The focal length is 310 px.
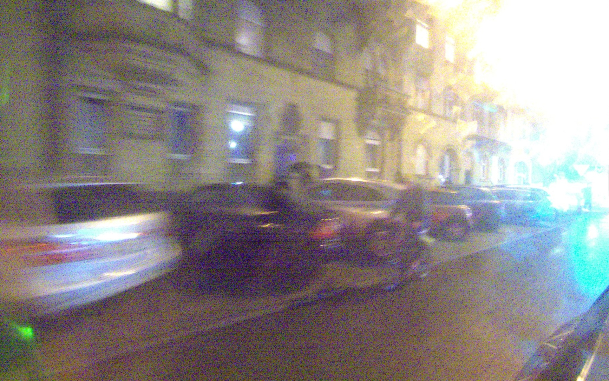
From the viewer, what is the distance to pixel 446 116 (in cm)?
2004

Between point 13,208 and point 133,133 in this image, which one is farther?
point 133,133

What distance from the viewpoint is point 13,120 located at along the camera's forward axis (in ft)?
24.0

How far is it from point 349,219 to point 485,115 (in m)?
22.5

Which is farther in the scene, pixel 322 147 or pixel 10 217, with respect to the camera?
pixel 322 147

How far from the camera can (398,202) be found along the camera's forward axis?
17.4ft

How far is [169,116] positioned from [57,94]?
2.73m

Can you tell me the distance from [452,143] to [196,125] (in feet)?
55.9

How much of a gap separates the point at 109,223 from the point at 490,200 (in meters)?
11.2

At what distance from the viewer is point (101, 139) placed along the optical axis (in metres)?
8.72

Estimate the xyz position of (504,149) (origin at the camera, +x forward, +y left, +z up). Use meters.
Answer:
(26.53, -17.21, 3.07)

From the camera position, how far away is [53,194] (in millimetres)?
2870

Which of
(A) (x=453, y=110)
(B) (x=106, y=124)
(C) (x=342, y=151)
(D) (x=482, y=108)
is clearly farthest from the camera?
(D) (x=482, y=108)

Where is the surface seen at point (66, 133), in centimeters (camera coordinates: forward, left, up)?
(794, 590, 130)

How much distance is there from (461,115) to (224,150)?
58.0 feet

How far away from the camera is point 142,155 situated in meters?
9.09

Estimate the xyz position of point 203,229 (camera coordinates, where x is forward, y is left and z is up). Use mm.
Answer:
(5082, 1569, -666)

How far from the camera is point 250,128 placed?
12.2 metres

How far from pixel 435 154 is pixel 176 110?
50.6ft

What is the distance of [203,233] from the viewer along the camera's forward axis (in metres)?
5.09

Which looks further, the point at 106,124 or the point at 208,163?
the point at 208,163

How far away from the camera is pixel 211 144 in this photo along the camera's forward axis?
34.0ft

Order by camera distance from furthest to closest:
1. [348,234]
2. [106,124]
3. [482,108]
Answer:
[482,108]
[106,124]
[348,234]
